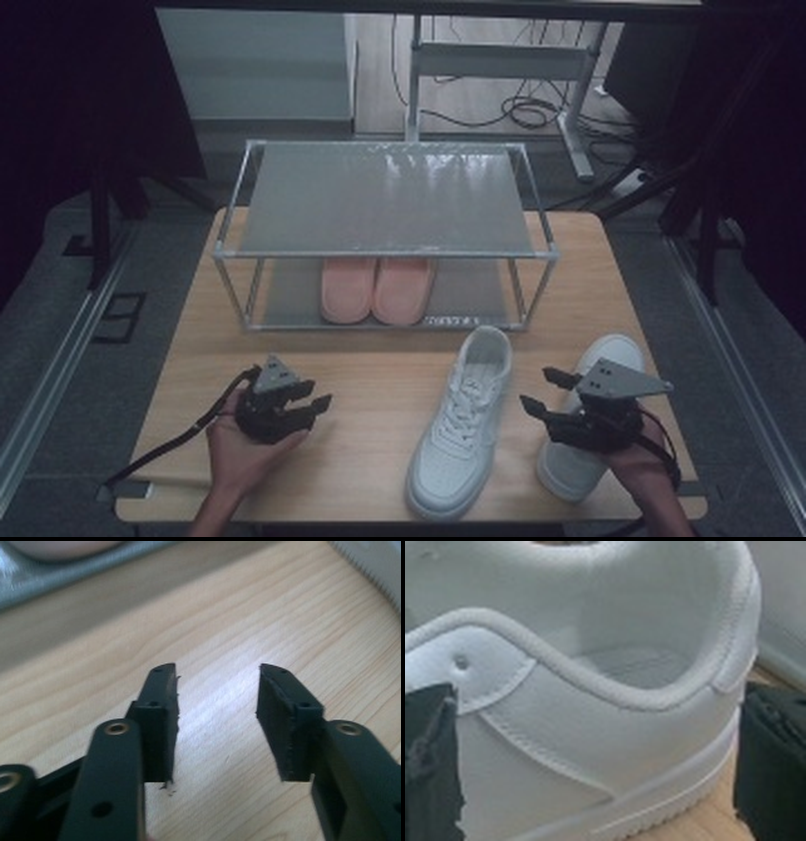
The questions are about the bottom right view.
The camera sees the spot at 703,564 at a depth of 7.8 in.
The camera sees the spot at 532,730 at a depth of 6.3 in.
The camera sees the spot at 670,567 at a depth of 8.4 in.
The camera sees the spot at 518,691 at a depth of 6.0 in.
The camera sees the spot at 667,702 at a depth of 7.0 in.
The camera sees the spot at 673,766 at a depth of 7.9 in.
